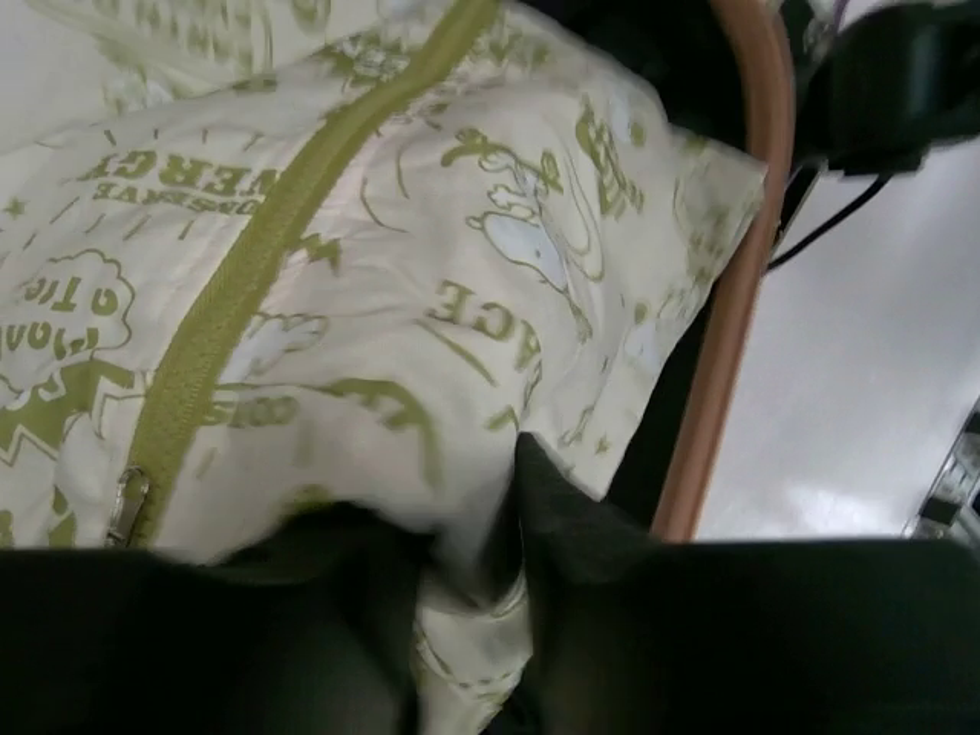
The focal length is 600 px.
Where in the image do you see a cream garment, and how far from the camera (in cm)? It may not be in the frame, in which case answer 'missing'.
(x=383, y=230), 15.1 cm
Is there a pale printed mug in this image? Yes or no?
no
